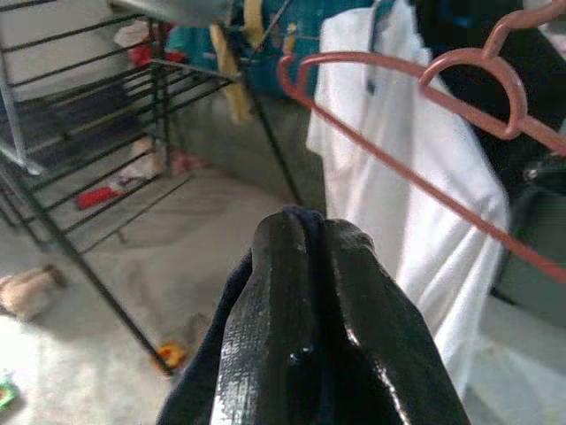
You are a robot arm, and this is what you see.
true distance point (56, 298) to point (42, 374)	227 millimetres
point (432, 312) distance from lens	406 millimetres
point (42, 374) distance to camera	885 millimetres
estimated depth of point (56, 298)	1045 millimetres
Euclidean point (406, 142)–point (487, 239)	126 millimetres
